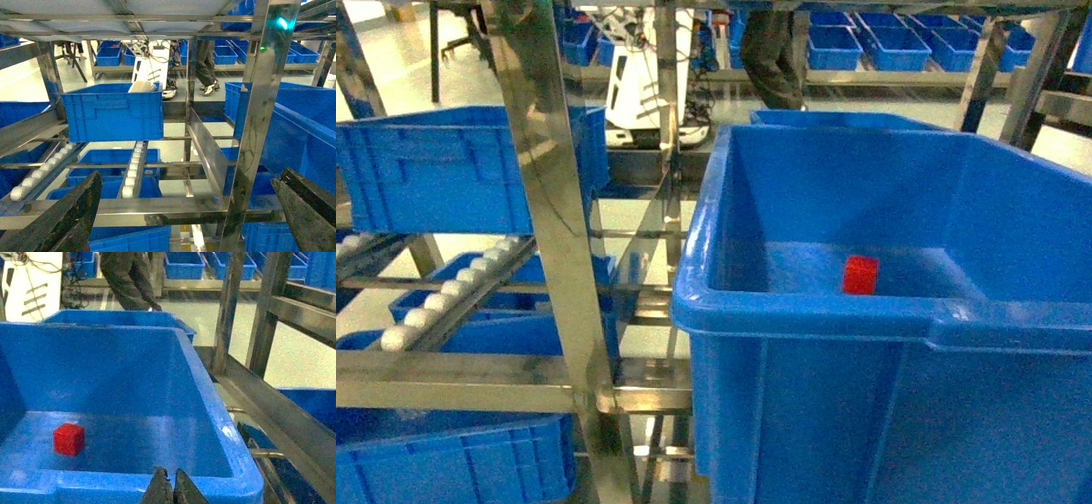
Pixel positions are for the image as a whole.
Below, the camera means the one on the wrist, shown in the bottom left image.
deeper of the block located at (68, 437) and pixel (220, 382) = pixel (220, 382)
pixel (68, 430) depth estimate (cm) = 54.1
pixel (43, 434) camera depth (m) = 0.601
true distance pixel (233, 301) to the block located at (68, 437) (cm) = 67.3
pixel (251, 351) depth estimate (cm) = 108.1
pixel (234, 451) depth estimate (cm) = 24.8
